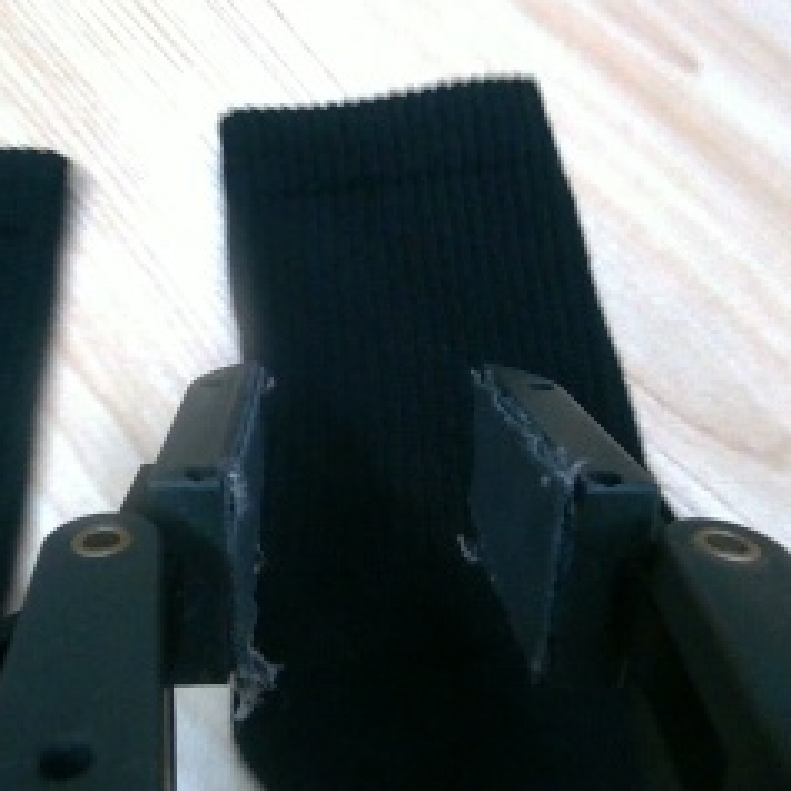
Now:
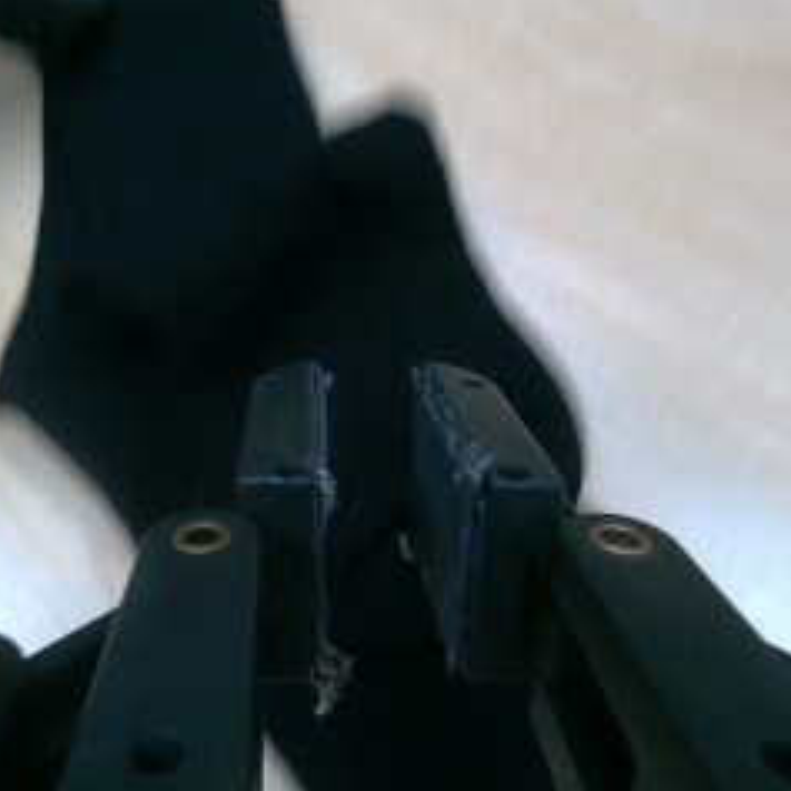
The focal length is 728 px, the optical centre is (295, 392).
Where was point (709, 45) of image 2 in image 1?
[675, 343]
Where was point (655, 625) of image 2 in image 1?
on the gripper
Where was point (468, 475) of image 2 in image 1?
on the gripper
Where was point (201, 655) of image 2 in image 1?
on the gripper
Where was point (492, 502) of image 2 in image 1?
on the gripper
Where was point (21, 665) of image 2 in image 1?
on the gripper
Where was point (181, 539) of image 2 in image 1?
on the gripper
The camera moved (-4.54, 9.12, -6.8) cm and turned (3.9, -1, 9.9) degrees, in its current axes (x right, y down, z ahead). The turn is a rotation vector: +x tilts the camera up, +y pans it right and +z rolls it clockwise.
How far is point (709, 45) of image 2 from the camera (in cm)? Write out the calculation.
Match in image 1: (675, 343)
Lens distortion: small
With the camera's turn undone = (675, 343) rotated by (-3.9, 1, -9.9) degrees = (679, 326)
Parallax in y = 326 − 45 = 281 px
Pixels from centre = 326 − 392 = -66 px
Depth = (focal length × move down − pixels from centre × move ahead) / parallax = (728 × 9.12 − (-66) × (-6.8)) / 281 = (6639.36 − 448.8) / 281 = 6190.56 / 281 = 22.0 cm
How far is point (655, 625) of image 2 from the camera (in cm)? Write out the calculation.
Match in image 1: it moves with the camera, so can't triangulate
Depth ≈ 5.8 cm
